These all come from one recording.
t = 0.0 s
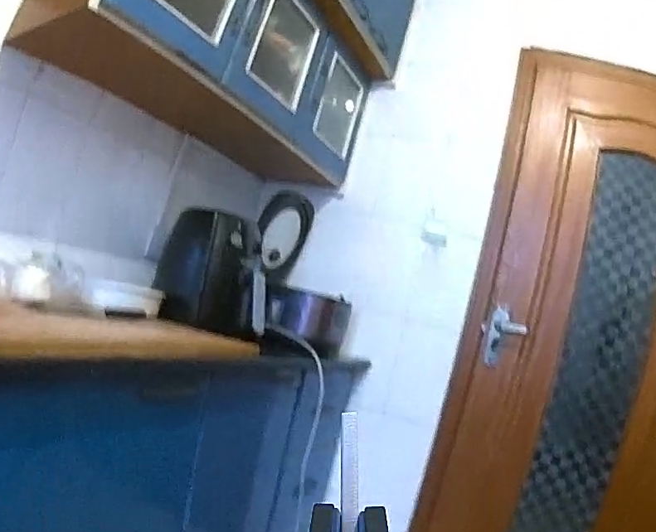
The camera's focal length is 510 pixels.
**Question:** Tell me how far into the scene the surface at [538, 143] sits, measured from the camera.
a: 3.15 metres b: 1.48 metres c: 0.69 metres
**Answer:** b

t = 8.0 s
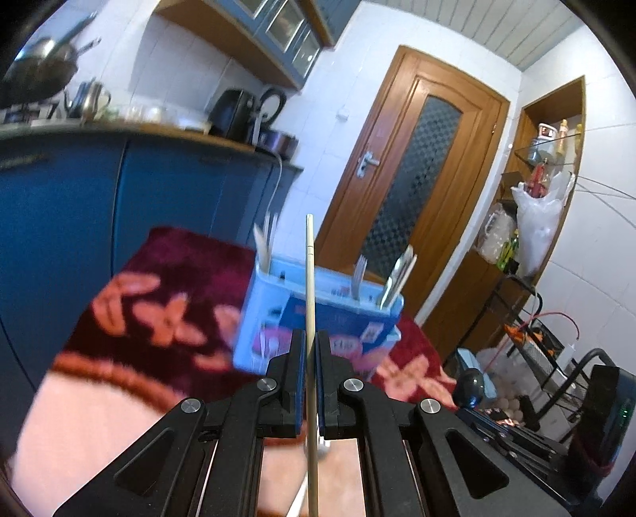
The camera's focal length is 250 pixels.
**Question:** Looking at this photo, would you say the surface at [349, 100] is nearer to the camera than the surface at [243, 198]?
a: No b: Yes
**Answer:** a

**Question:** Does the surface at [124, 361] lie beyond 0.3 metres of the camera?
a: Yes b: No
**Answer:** b

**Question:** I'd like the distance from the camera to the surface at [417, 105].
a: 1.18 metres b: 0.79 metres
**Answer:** a

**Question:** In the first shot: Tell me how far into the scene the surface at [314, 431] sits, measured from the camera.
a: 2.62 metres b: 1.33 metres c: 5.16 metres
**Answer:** b

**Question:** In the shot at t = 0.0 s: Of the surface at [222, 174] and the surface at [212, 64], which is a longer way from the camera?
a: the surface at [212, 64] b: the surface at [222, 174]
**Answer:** b

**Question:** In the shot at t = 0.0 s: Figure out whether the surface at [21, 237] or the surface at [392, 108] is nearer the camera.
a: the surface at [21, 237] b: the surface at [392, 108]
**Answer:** a

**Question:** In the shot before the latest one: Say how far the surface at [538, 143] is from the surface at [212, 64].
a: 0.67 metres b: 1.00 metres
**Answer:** b

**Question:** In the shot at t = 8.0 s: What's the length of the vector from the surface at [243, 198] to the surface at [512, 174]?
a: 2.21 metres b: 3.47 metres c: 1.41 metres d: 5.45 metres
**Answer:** c

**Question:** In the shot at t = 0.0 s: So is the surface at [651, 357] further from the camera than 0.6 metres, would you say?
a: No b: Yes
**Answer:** b

